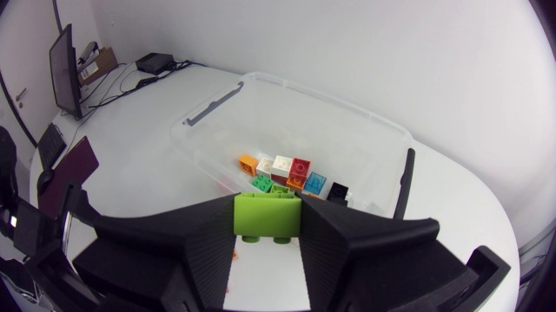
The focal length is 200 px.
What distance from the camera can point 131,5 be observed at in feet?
2.508

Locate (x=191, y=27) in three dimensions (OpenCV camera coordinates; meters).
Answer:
(-0.326, -0.495, 0.667)

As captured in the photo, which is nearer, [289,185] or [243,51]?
[289,185]

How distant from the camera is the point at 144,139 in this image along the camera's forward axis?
0.477m

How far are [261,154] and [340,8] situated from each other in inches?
15.71

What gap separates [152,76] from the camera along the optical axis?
2.491 ft

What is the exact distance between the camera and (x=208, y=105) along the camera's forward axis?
279mm

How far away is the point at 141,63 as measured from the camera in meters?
0.785

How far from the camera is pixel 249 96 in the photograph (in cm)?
33.8

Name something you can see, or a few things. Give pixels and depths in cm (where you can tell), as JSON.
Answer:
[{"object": "green brick", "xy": [267, 213], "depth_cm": 8.9}, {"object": "clear container", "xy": [348, 106]}]

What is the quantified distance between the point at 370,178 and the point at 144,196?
1.470 feet

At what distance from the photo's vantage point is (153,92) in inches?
25.84

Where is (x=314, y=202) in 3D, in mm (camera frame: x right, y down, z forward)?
(18, 24, 79)

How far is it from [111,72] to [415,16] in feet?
5.045

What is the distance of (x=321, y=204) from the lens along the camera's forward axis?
0.244 feet

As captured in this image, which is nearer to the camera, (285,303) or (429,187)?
(285,303)

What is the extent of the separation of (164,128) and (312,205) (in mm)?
540

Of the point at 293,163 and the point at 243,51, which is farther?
the point at 243,51
